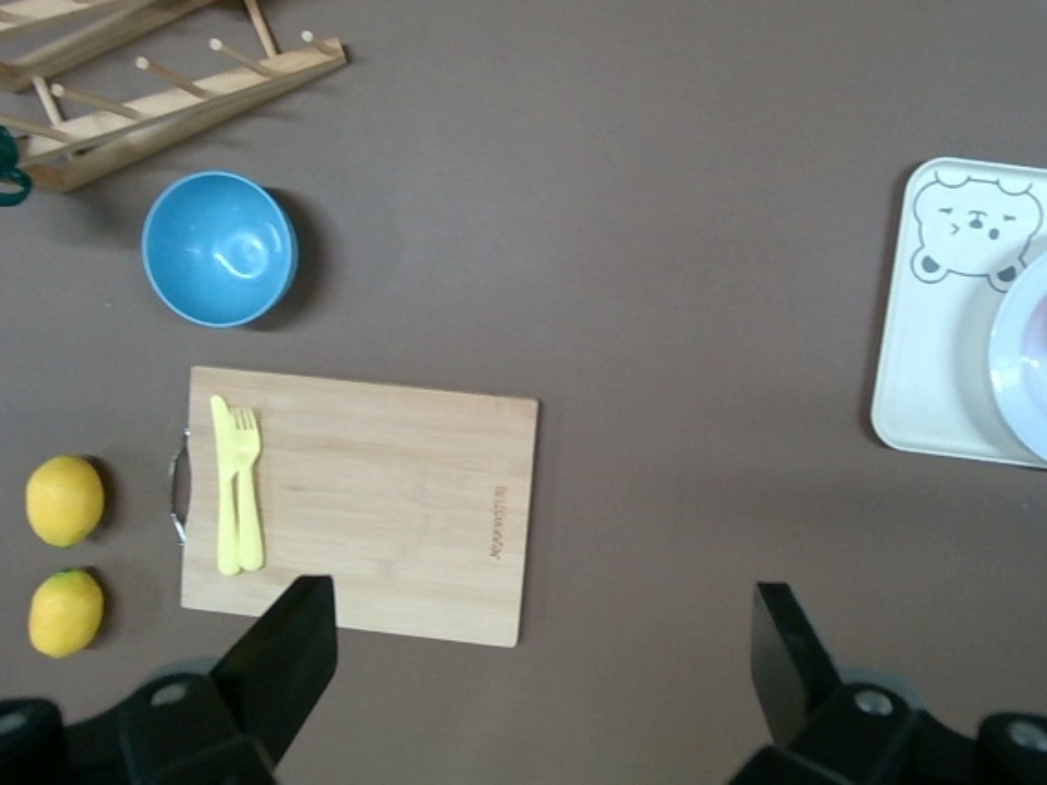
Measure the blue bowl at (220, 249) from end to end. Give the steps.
Real size ≈ 13.1 cm
Edge pixels: (162, 194), (272, 304)
Apparent size = √((272 - 162)² + (304 - 194)²) = 156 px
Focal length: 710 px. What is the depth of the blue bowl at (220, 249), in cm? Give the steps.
Distance = focal length × real size / apparent size = 710 × 13.1 / 156 = 59.6 cm
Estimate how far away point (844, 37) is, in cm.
63.1
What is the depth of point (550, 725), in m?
0.688
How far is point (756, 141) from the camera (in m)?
0.641
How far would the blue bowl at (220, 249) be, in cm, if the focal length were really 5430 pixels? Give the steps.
Distance = focal length × real size / apparent size = 5430 × 13.1 / 156 = 456.0 cm
